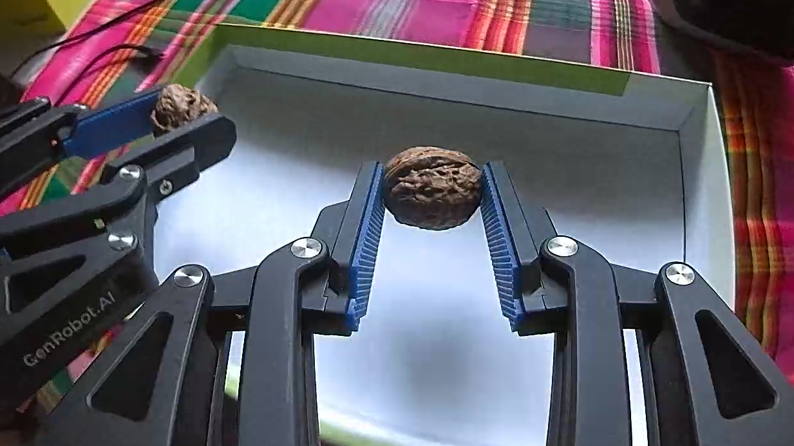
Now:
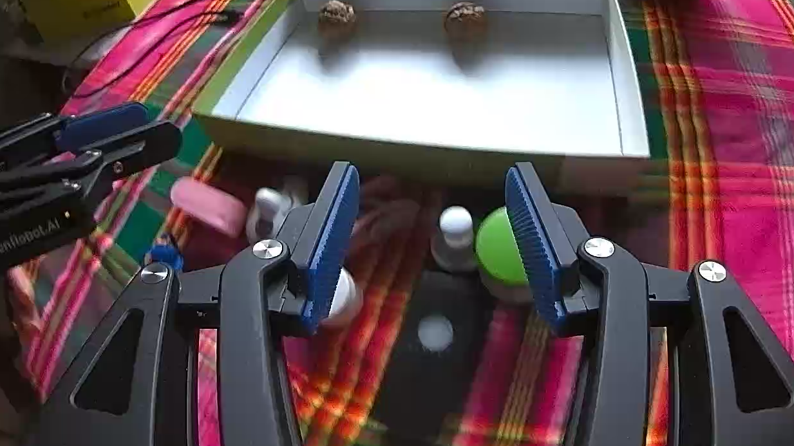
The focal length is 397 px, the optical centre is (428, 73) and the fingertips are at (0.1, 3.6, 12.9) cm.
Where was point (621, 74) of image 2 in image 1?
[703, 245]
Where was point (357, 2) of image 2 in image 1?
[303, 67]
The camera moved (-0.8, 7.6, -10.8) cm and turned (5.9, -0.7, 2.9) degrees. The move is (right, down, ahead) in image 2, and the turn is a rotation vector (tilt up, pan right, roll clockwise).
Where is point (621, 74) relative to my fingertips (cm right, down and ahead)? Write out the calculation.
Same point in image 1: (703, 245)
Lens distortion: too large to triangulate
Depth: about 20.2 cm
Right of the camera: about 10.7 cm
Down from the camera: about 0.1 cm
From the fingertips = (right, down, depth) - fingertips = (10.7, 0.1, 20.2) - (0.1, 3.6, 12.9) = (10.6, -3.5, 7.3) cm
Would closing now pinch that exact spot? no
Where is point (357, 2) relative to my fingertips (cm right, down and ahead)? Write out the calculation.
Same point in image 1: (303, 67)
Lens distortion: small
With the camera's turn undone = (303, 67) rotated by (-5.9, 0.7, -2.9) degrees = (309, 114)
Parallax in y = 114 - 2 = 112 px
Pixels from centre = 114 - 73 = 41 px
Depth = (focal length * move down - pixels from centre * move ahead) / parallax = (397 * 7.6 - 41 * (-10.8)) / 112 = (3017.2 - (-442.8)) / 112 = 3460 / 112 = 30.9 cm
Right of the camera: about -5.6 cm
Down from the camera: about -5.7 cm
From the fingertips = (right, down, depth) - fingertips = (-5.6, -5.7, 30.9) - (0.1, 3.6, 12.9) = (-5.7, -9.3, 18.0) cm
Would closing now pinch that exact spot? no
